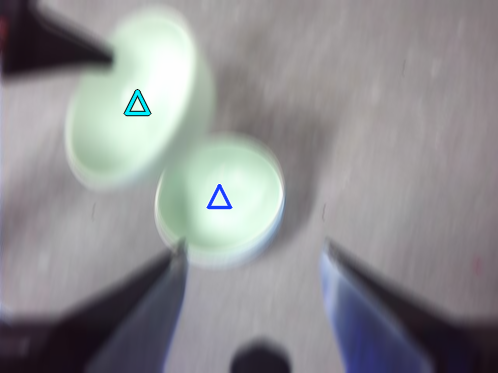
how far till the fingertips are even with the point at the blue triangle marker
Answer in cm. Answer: 27.8 cm
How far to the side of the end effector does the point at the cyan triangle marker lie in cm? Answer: Left by 11.2 cm
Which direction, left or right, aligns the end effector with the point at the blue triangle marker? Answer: Left
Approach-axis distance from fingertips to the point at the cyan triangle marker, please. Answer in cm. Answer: 22.9 cm
